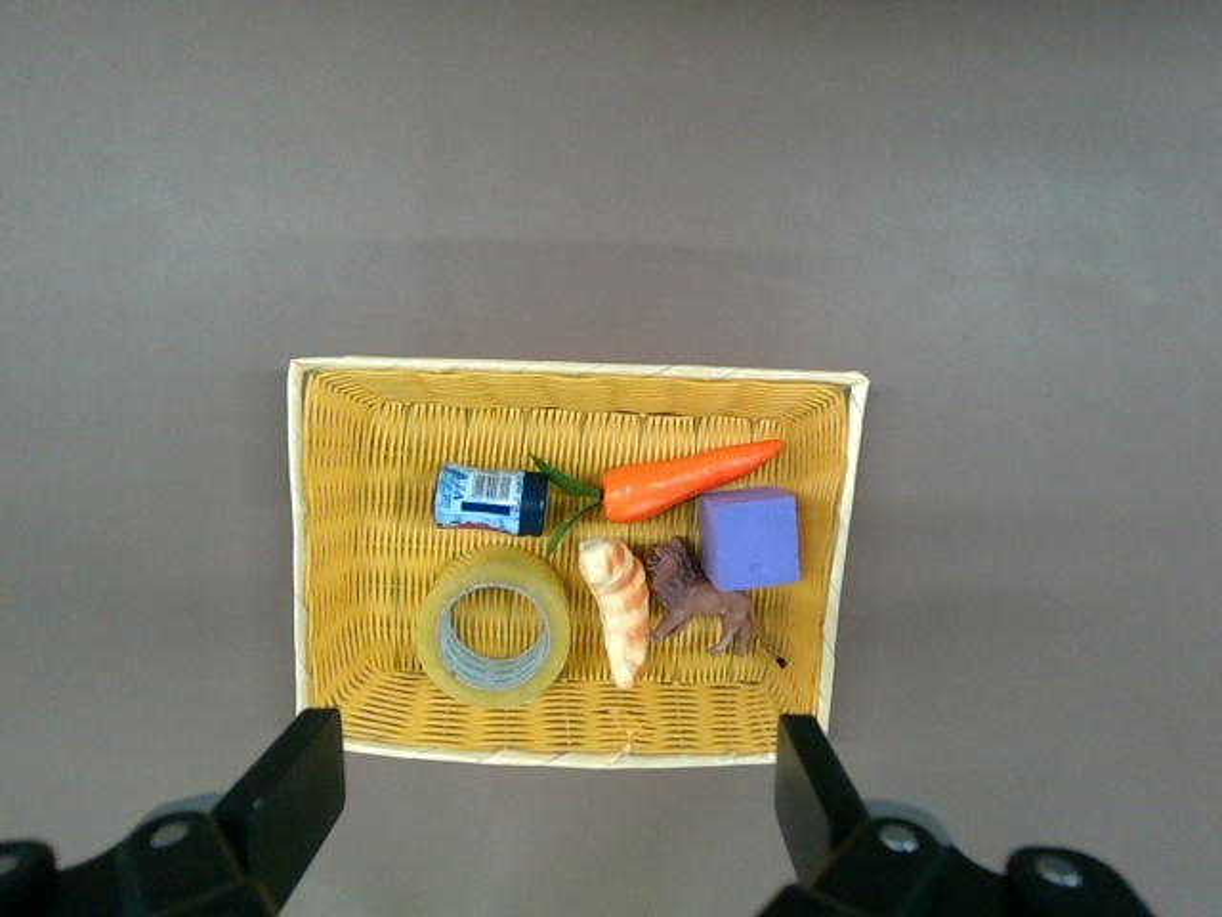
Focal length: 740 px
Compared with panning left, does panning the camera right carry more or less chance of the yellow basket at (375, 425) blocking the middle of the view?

less

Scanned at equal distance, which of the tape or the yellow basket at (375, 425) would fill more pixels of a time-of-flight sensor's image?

the yellow basket

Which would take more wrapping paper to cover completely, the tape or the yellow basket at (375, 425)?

the yellow basket

